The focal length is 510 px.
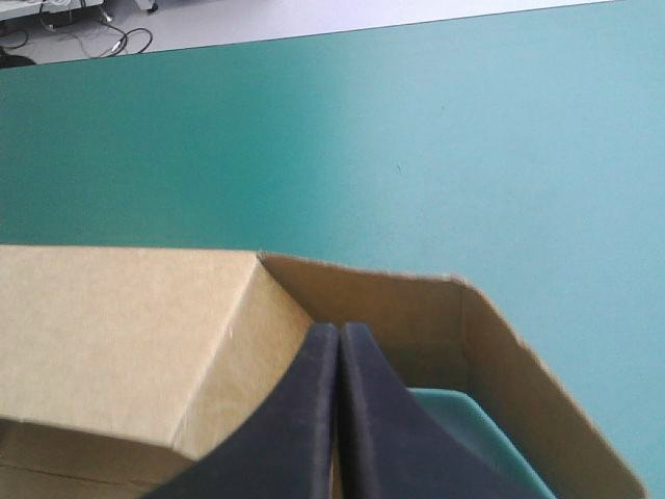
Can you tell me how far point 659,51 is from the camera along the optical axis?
511 mm

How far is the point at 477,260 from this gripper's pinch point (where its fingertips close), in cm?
33.4

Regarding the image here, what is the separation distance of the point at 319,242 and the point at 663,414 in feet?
0.947

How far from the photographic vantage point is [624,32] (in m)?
0.533

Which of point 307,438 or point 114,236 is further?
point 114,236

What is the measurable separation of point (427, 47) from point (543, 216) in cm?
24.8

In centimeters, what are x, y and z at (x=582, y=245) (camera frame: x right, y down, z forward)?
(20.5, 1.7, 42.3)

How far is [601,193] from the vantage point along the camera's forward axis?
1.456 ft

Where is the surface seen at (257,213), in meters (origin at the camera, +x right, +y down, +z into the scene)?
(-0.073, -0.012, 0.505)

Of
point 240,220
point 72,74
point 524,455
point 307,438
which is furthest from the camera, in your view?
point 72,74

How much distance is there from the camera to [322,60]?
0.605 m

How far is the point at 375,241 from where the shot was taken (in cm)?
46.2

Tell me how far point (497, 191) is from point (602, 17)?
25.1 cm

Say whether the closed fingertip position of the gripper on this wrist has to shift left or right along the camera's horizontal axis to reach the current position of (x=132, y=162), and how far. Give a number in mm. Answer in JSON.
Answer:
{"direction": "left", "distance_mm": 222}

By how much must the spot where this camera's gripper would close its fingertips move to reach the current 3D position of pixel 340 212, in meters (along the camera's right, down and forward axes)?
(0.007, -0.044, 0.363)

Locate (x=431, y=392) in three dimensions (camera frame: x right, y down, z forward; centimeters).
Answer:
(7.6, 12.6, 38.8)

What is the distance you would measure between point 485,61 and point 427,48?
0.222 ft

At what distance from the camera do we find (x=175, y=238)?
1.662 ft

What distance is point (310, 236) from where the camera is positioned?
478mm

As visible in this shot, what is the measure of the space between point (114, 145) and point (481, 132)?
1.332 feet

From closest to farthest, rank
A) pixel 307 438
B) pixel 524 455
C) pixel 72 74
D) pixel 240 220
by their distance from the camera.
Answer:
1. pixel 307 438
2. pixel 524 455
3. pixel 240 220
4. pixel 72 74

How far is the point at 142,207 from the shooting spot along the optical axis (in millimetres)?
536

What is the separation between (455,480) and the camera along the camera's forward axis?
6.3 cm

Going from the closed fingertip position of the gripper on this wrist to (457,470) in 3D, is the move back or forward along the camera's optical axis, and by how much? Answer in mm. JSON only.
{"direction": "back", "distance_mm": 57}

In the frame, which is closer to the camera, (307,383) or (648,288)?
(307,383)

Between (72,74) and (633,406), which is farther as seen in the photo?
(72,74)
